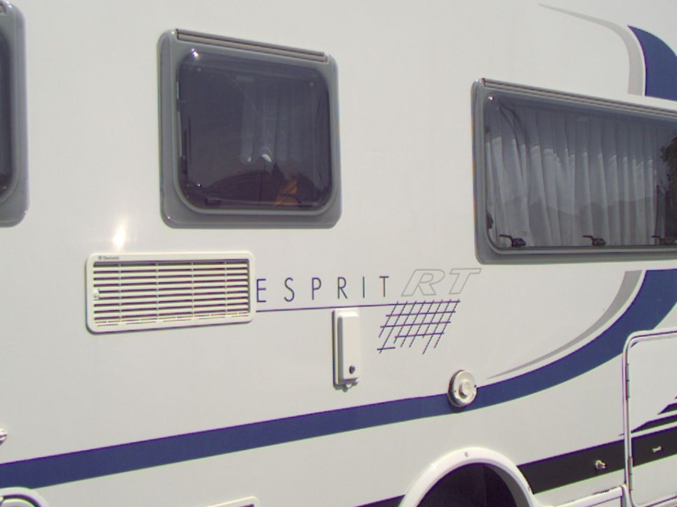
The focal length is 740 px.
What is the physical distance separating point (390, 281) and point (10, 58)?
1.26 m

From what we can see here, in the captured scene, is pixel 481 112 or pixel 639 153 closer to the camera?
pixel 481 112

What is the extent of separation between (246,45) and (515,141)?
132 cm

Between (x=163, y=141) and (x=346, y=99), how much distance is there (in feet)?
2.01

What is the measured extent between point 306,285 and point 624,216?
1.81 metres

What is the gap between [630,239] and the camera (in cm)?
340

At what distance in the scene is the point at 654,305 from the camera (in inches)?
128

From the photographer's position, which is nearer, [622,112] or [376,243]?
[376,243]

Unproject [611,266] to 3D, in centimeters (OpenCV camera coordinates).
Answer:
(108, 5, 308)

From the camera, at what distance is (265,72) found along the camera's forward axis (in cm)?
216

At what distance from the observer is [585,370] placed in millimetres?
2944

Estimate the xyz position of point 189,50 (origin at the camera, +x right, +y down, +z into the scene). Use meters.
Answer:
(-0.40, -0.52, 1.92)

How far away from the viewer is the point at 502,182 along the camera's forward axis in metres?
2.83

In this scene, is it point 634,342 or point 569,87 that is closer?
point 569,87

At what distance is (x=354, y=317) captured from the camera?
224 centimetres

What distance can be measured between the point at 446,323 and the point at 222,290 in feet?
2.76

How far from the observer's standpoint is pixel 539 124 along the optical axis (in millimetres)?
2993

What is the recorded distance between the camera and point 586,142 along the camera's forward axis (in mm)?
3176

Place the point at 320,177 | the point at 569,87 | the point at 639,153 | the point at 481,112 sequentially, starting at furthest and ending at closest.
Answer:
the point at 639,153
the point at 569,87
the point at 481,112
the point at 320,177

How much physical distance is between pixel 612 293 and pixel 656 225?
628 mm

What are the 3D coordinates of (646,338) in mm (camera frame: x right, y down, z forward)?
(1271, 342, 3223)

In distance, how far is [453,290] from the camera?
2499mm

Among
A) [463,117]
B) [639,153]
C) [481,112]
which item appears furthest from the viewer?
[639,153]
